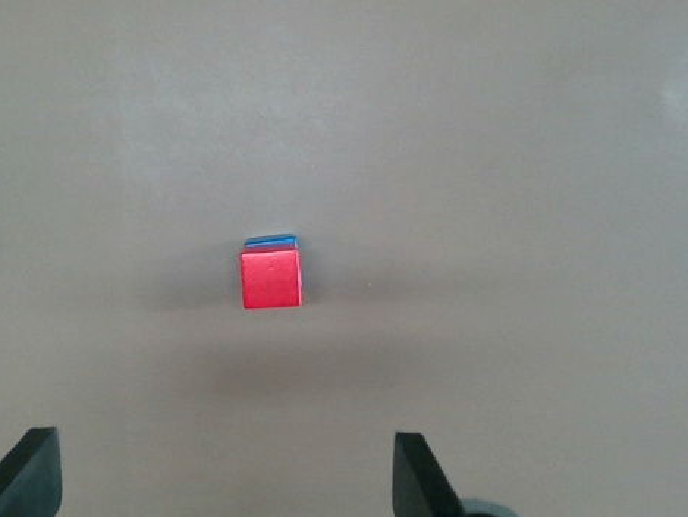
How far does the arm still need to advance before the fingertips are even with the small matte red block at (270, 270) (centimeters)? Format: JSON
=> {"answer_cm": 31.4}
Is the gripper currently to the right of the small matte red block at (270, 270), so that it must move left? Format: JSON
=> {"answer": false}
